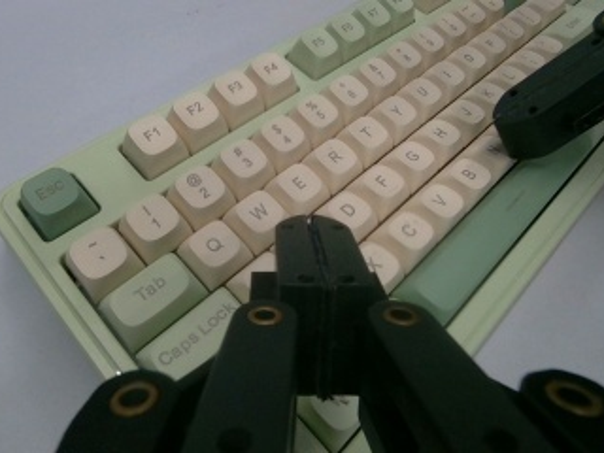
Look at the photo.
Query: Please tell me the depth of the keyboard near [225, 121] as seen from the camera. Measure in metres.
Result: 0.15 metres
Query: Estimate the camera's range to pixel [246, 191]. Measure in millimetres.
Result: 142 millimetres
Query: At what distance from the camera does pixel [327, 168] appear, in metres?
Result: 0.15 metres
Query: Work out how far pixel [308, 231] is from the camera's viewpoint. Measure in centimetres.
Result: 9 centimetres
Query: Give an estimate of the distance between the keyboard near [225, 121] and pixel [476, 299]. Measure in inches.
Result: 4 inches
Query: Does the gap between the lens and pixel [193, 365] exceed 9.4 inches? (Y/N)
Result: N
